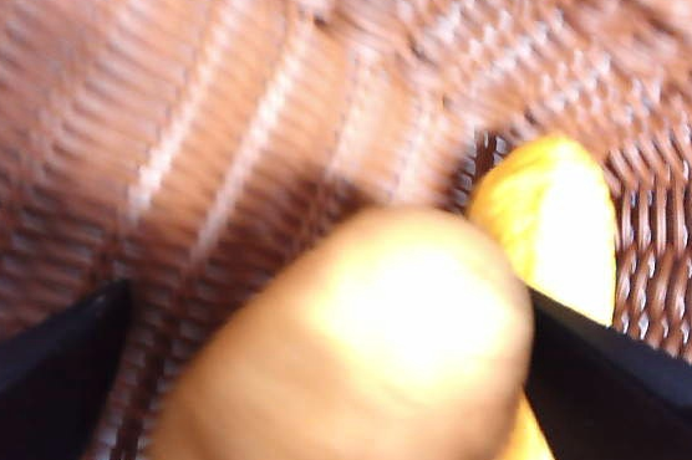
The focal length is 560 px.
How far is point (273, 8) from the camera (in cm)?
14.9
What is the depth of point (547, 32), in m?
0.14
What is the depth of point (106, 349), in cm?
11.0
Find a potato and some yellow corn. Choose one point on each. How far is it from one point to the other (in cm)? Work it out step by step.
Potato: at (380, 379), depth ≈ 8.6 cm
Yellow corn: at (554, 219), depth ≈ 13.8 cm
Offset in the image plane ≈ 5.3 cm
Depth offset = 13.8 − 8.6 = 5.2 cm
Total distance = √(offset in the image plane² + depth offset²) = √(5.3² + 5.2²) = 7.4 cm
